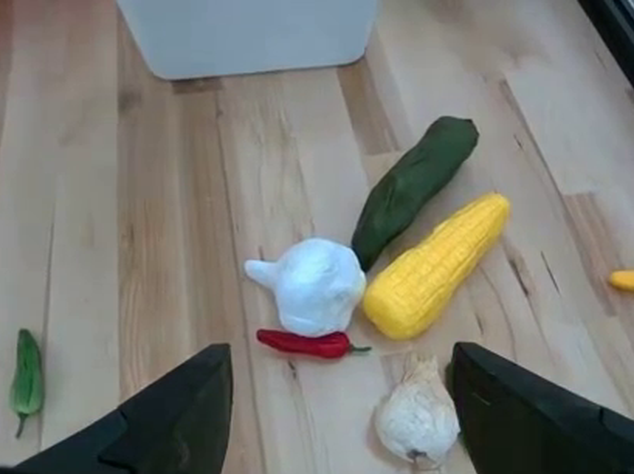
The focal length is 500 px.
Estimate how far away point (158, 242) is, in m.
0.335
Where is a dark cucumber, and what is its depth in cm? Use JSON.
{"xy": [414, 186], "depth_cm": 31.8}
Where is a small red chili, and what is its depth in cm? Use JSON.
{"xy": [313, 344], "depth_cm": 28.9}
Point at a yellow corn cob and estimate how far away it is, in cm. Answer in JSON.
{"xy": [437, 268], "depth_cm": 28.7}
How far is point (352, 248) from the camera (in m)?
0.320
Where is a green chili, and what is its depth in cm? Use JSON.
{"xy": [28, 377], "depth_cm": 28.5}
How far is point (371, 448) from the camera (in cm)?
27.6
